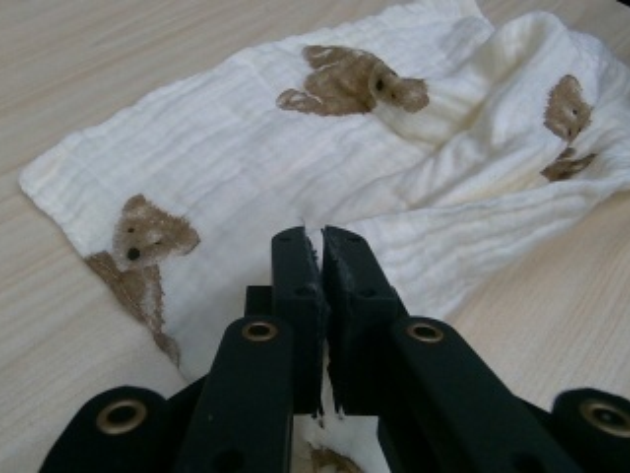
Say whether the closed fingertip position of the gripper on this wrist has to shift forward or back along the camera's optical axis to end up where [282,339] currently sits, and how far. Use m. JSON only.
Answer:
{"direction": "back", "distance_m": 0.042}

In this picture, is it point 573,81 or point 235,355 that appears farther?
point 573,81

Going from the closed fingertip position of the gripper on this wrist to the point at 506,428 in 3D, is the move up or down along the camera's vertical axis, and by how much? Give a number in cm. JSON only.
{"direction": "down", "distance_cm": 1.7}

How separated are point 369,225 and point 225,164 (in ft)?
0.237

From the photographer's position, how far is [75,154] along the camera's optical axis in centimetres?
18.1

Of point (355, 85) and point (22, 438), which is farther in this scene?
point (355, 85)

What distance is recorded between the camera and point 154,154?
0.620ft

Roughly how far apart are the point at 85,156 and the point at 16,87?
0.064 meters

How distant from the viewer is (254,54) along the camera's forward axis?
23.8cm

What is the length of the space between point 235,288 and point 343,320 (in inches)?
3.42

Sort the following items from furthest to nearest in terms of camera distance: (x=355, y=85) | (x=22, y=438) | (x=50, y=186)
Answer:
1. (x=355, y=85)
2. (x=50, y=186)
3. (x=22, y=438)

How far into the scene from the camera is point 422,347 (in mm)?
72

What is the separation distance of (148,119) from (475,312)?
16.9cm

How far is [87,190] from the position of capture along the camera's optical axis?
173mm

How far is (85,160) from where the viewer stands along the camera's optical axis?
181 mm

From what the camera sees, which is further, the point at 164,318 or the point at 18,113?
the point at 18,113

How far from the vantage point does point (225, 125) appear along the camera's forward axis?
205 millimetres

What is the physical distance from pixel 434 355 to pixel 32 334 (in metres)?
0.138

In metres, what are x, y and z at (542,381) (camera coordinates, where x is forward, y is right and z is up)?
(0.160, 0.081, -0.052)

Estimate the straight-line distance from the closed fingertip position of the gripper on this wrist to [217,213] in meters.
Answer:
0.078

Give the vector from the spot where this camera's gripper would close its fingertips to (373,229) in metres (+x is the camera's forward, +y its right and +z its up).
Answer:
(0.055, 0.022, 0.009)

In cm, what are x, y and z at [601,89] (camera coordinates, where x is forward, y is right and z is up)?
(24.4, 15.4, 7.9)

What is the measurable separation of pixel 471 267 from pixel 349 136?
84mm

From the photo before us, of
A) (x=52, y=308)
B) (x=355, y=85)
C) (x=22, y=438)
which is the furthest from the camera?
(x=355, y=85)

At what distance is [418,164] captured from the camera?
20.3cm

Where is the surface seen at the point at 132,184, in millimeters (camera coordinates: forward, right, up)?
(179, -79, 23)

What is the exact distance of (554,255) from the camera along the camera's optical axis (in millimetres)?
191
